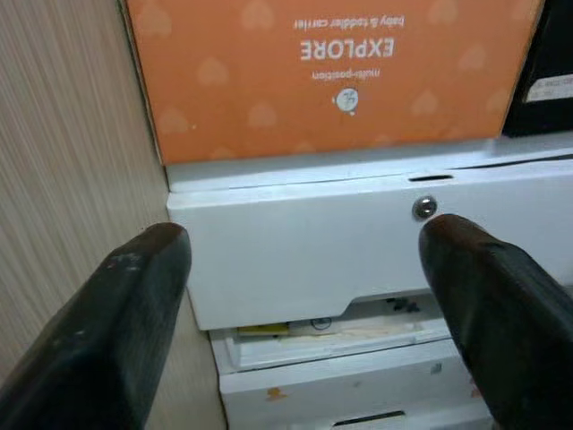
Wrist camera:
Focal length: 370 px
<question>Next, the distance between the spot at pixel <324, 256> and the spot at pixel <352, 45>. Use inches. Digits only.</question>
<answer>7.1</answer>
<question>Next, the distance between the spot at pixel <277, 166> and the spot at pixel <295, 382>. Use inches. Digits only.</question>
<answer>11.8</answer>
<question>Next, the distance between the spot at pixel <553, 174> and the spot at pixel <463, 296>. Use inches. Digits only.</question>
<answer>12.3</answer>
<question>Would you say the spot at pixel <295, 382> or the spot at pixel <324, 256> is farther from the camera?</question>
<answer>spot at pixel <295, 382></answer>
